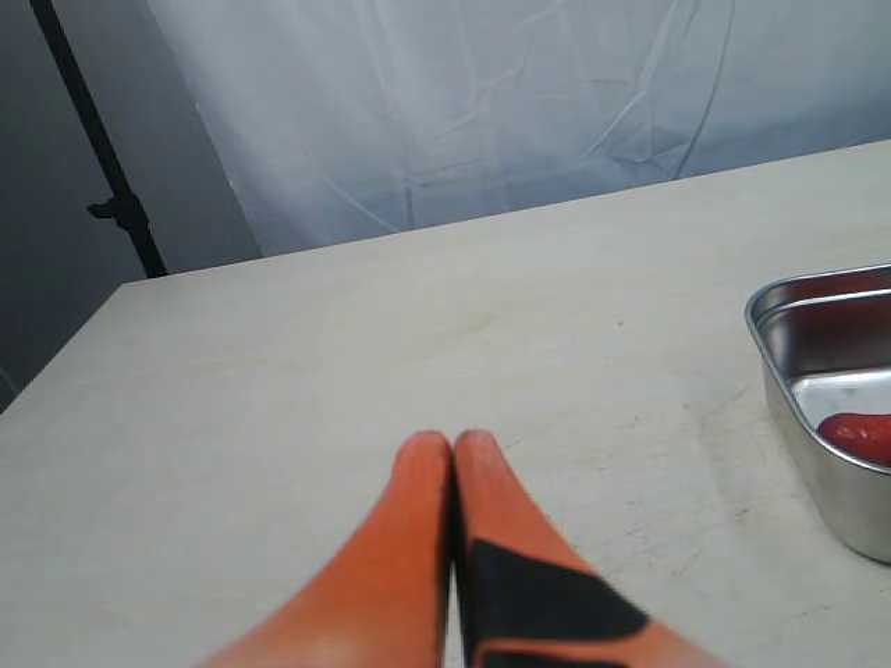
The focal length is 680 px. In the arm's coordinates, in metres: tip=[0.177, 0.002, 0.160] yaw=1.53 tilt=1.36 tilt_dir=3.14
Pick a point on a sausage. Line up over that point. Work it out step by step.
Sausage: pixel (861, 434)
Spot straight below the gripper: below the image
Offset right in the image ≈ 0.169 m
Offset up in the image ≈ 0.159 m
Image right, in the arm's axes = (cos(yaw), sin(yaw)) = (cos(1.53), sin(1.53)) = (0.041, 0.999)
Image up, in the arm's axes = (-sin(yaw), cos(yaw)) = (-0.999, 0.041)
Move = offset right · image right + offset up · image up = 0.169 · (0.041, 0.999) + 0.159 · (-0.999, 0.041) = (-0.152, 0.175) m
Target = tip + move = (0.177, 0.002) + (-0.152, 0.175) = (0.025, 0.177) m
Distance to move = √((-0.152)² + 0.175²) = 0.232 m
Lined up before the move (within 0.02 m)? 0.232 ≥ 0.02, so no
